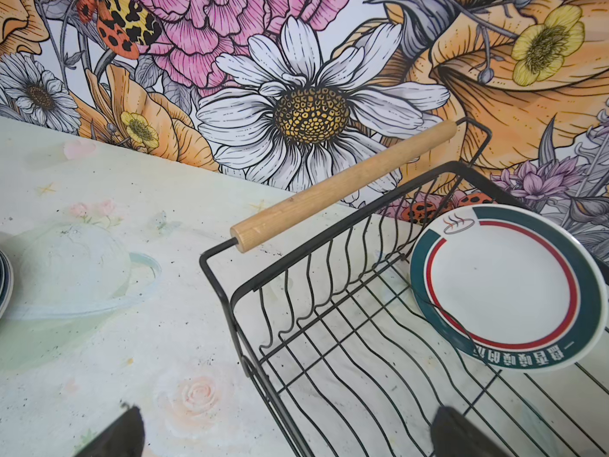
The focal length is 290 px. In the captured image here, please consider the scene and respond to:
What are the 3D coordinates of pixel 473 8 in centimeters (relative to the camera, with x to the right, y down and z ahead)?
(16.3, -19.8, 31.6)

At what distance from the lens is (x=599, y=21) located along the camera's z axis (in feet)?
1.013

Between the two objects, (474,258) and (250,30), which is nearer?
(474,258)

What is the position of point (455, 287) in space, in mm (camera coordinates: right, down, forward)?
(181, 68, 359)

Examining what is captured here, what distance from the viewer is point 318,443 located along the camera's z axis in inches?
11.36

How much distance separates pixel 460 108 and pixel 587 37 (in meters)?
0.112

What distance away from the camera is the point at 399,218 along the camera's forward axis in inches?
20.56

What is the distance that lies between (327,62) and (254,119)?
0.127 meters

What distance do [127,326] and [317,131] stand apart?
1.134ft

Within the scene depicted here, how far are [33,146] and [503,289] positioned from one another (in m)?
0.719

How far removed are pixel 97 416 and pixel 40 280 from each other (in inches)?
7.41

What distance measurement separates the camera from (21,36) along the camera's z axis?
0.412 m

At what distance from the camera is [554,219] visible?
47.0 centimetres

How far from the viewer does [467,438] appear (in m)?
0.070

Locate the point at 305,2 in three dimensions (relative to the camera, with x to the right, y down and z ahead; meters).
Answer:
(-0.001, -0.222, 0.334)

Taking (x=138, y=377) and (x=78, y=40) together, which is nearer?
(x=138, y=377)

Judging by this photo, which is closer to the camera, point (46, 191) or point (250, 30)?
point (250, 30)

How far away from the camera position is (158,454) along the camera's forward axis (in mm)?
262

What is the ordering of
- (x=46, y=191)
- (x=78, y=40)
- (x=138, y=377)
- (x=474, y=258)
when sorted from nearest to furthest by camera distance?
(x=138, y=377), (x=474, y=258), (x=78, y=40), (x=46, y=191)

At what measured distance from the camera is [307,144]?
0.453 m

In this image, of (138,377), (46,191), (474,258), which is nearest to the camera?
(138,377)

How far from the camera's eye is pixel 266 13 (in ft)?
1.136

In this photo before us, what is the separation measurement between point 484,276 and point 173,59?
458 millimetres
